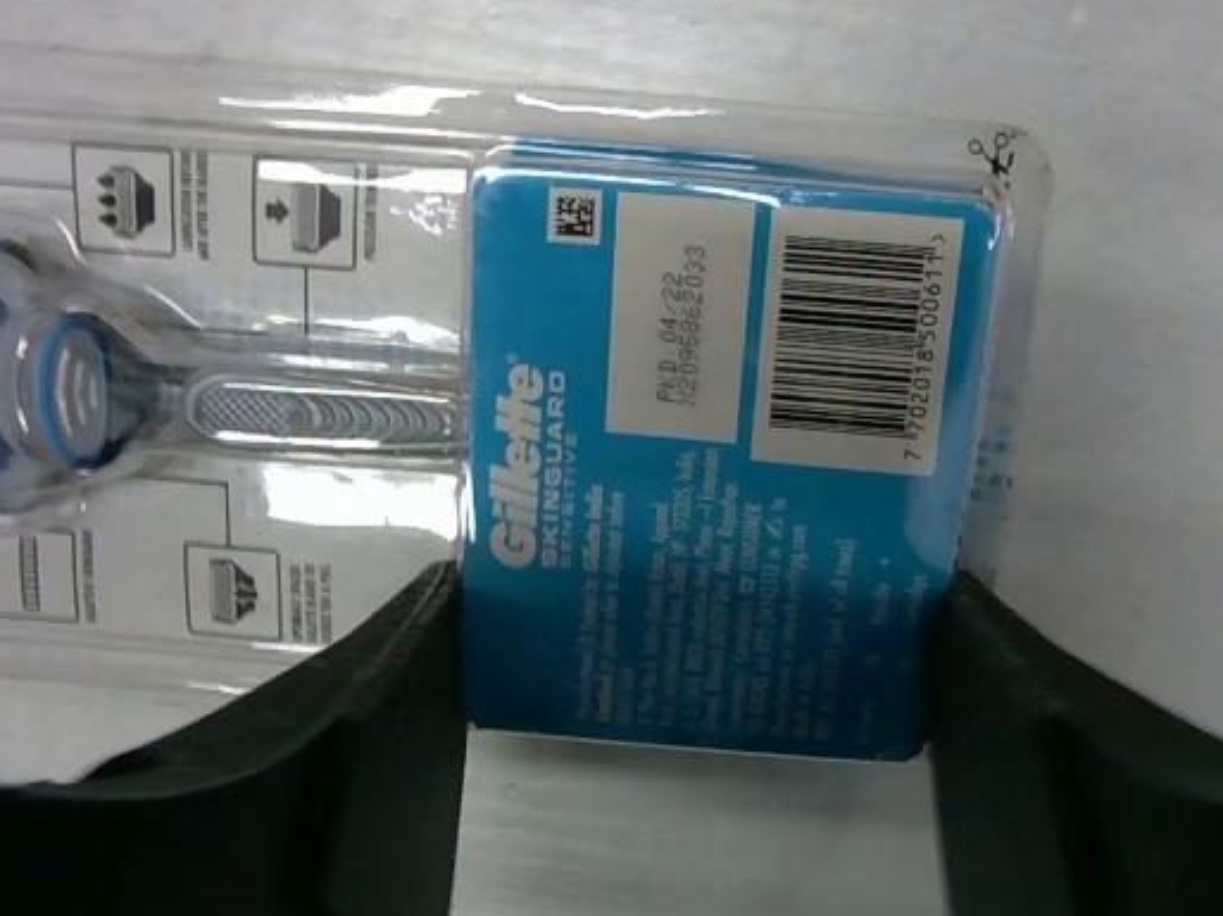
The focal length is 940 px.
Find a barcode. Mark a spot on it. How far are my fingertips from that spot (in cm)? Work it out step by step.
Where the fingertips would meet: pixel (690, 574), depth ≈ 14.9 cm
Barcode: pixel (860, 303), depth ≈ 11.1 cm
Forward = object depth - fingertip depth = 11.1 - 14.9 = -3.8 cm
Right of the fingertips ≈ 2.1 cm
Down from the fingertips ≈ -3.7 cm
Distance = √(forward² + right² + down²) = √((-3.8)² + 2.1² + (-3.7)²) = 5.7 cm
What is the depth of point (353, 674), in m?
0.095
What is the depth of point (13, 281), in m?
0.142
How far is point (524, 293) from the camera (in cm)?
11.2
